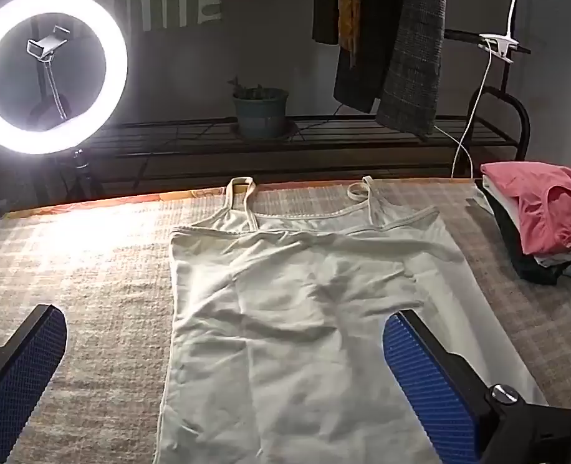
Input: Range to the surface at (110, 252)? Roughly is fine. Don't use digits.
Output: Forty-six centimetres
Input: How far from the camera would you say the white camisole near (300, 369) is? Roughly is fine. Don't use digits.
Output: Thirty-two centimetres
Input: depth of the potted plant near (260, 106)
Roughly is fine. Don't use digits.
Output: Ninety-five centimetres
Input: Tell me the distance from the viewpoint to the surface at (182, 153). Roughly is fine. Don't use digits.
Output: Ninety-seven centimetres
